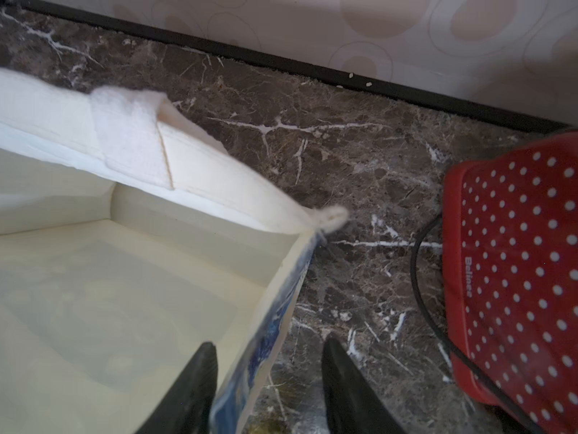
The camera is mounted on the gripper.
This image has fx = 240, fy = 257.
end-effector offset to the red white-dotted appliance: right by 22.7 cm; up by 0.2 cm; forward by 13.2 cm
